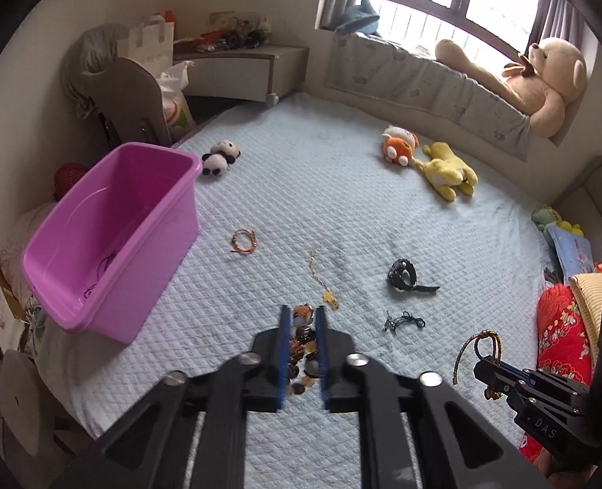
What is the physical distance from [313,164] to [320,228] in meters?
0.253

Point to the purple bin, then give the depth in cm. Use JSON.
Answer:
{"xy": [113, 232], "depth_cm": 44.8}

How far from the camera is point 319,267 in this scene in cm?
50.3

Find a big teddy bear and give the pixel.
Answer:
(539, 78)

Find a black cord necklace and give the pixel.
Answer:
(405, 323)

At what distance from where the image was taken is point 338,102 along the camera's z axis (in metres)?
1.061

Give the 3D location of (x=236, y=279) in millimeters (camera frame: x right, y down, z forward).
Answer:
(-127, 69, 458)

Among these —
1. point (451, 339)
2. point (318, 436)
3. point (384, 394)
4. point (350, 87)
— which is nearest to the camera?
point (384, 394)

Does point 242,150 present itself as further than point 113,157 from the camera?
Yes

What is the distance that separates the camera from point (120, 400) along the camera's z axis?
27.1cm

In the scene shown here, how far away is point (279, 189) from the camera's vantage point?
622 millimetres

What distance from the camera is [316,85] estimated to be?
41.60 inches

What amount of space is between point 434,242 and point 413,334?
0.286 m

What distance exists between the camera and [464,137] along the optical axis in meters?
0.960

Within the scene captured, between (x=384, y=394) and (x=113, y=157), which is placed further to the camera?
(x=113, y=157)

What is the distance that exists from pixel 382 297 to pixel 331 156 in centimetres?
48.8

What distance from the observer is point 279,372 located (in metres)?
0.075

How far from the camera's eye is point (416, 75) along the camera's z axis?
837 mm

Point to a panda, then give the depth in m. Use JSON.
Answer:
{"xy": [219, 161], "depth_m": 0.604}

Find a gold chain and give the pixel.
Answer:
(322,279)

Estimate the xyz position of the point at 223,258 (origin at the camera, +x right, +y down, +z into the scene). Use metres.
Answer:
(-0.159, 0.028, 0.482)

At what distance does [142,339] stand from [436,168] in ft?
3.108

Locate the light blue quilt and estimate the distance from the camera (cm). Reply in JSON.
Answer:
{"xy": [342, 209], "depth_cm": 60.8}
